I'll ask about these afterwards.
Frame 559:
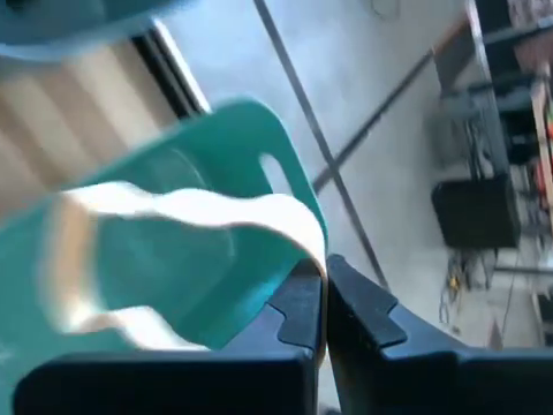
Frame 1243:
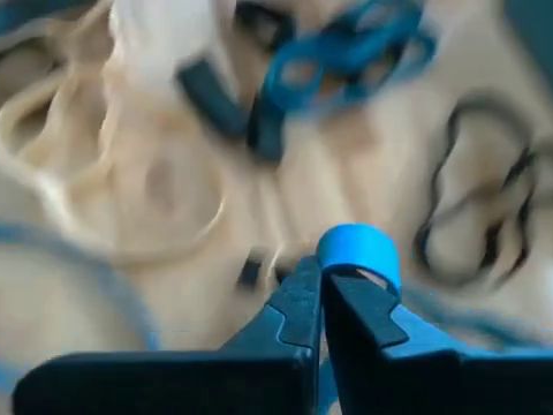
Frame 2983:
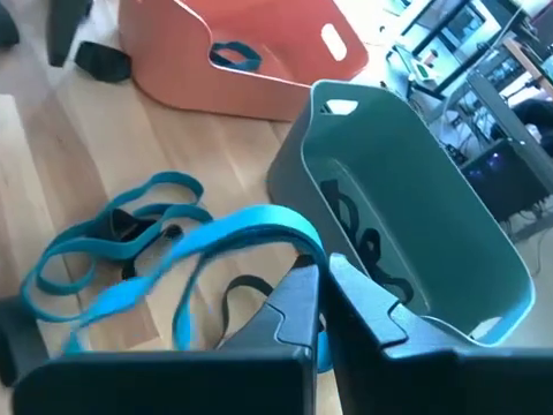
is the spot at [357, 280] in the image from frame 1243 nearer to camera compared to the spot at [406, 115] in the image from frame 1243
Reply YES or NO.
YES
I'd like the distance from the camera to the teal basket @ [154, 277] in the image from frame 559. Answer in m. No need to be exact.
About 0.3 meters
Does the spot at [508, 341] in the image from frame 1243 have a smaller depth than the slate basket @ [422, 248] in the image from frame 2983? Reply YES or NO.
YES
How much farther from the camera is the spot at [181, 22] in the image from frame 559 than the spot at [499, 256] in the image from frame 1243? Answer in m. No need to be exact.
1.2 meters
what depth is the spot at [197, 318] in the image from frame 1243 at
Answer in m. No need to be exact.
About 0.2 meters
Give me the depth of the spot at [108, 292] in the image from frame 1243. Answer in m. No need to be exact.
About 0.2 meters
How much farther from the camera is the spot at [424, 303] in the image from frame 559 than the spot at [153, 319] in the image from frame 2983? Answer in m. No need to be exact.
2.7 meters
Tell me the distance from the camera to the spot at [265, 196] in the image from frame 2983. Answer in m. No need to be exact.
About 0.4 meters
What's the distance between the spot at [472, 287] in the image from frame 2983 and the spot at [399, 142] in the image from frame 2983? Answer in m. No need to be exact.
About 0.2 meters
